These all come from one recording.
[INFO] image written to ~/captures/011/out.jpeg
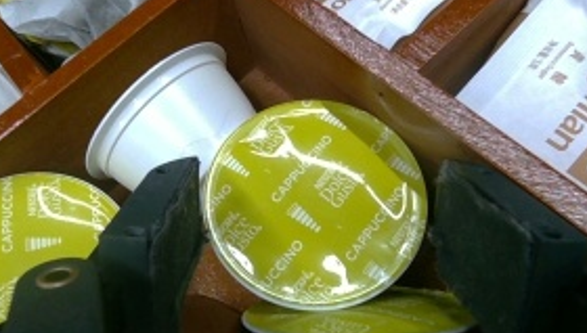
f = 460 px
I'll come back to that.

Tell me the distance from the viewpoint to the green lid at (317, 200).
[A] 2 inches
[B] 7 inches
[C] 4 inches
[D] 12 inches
C
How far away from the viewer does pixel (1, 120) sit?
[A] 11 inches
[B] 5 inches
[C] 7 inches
B
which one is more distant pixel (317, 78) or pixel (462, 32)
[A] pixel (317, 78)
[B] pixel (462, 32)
A
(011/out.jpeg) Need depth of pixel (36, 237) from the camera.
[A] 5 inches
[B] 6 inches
A
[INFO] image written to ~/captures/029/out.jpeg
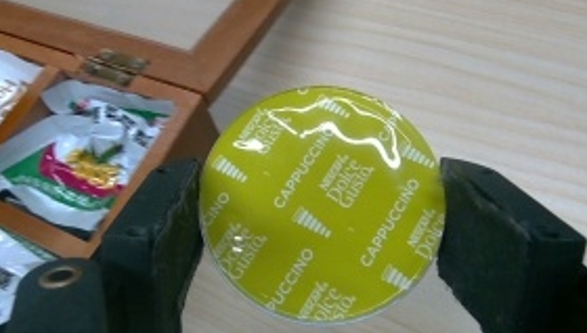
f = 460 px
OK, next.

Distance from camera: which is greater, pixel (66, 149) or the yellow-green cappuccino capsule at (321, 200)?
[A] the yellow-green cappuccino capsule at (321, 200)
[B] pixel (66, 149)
B
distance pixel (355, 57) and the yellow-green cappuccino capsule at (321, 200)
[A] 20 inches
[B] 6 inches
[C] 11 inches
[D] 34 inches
B
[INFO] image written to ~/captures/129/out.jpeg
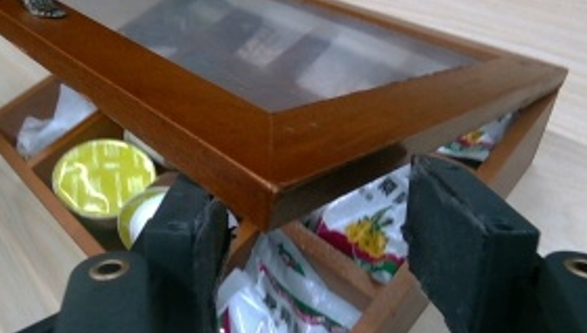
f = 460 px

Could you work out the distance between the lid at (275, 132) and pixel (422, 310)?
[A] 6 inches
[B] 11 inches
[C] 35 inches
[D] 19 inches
A
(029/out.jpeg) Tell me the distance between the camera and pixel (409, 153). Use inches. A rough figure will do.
3 inches
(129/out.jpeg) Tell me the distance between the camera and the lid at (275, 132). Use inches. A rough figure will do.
3 inches
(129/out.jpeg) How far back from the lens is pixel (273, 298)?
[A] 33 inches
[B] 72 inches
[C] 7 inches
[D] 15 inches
C
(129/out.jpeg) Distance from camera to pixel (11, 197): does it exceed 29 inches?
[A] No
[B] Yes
A
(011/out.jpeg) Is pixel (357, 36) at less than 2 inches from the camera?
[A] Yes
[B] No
B
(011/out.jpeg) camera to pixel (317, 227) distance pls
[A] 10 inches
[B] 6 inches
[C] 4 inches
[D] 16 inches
C
